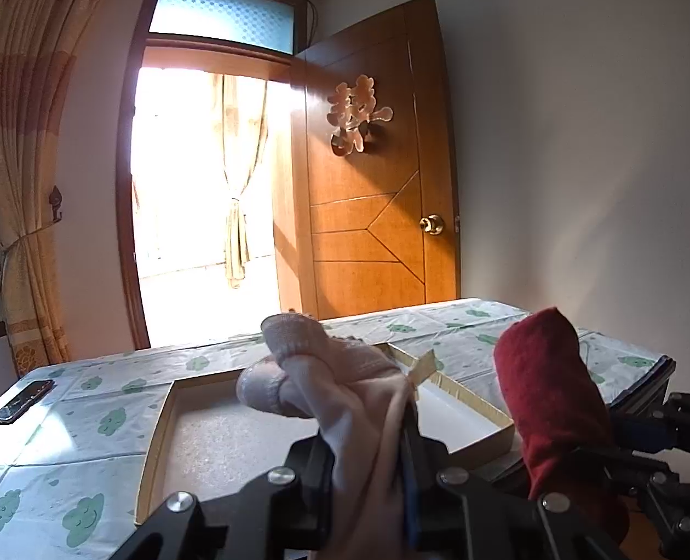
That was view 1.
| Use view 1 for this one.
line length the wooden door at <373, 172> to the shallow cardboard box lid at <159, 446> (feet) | 3.6 |
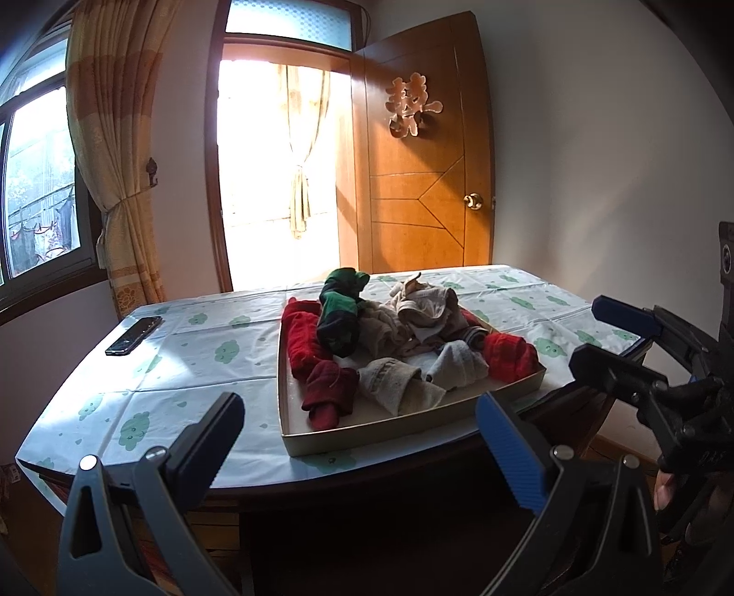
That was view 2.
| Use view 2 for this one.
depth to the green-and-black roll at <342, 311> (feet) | 1.1 |
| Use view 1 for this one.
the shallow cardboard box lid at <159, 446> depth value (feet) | 0.8 |
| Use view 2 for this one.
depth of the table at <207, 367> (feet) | 1.2 |
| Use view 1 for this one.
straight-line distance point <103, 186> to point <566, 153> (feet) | 4.9 |
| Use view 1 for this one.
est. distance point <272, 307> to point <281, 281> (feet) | 5.1 |
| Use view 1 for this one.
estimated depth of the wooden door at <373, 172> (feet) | 3.8 |
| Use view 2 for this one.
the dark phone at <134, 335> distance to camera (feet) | 1.4 |
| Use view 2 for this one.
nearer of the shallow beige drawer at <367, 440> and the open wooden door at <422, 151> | shallow beige drawer |
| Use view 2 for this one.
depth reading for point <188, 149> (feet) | 2.8 |
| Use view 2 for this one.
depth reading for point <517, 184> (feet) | 3.0 |
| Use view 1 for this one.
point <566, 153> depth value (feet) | 2.6 |
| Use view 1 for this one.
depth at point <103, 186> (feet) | 3.1 |
